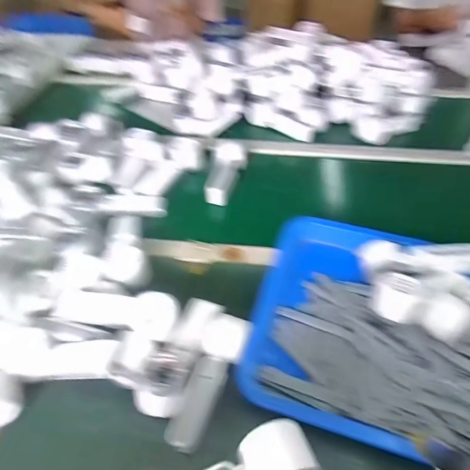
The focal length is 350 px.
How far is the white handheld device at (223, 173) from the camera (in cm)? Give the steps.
Endpoints: (232, 140), (220, 206)
Real span ≈ 14.1 cm
Apparent span = sqrt((232 - 220)^2 + (206 - 140)^2) = 67 px
Depth = focal length * real span / apparent span = 350 * 14.1 / 67 = 73.7 cm
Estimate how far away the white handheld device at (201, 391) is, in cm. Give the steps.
Endpoints: (233, 316), (178, 451)
Real span ≈ 17.9 cm
Apparent span = sqrt((233 - 178)^2 + (451 - 316)^2) = 146 px
Depth = focal length * real span / apparent span = 350 * 17.9 / 146 = 42.9 cm
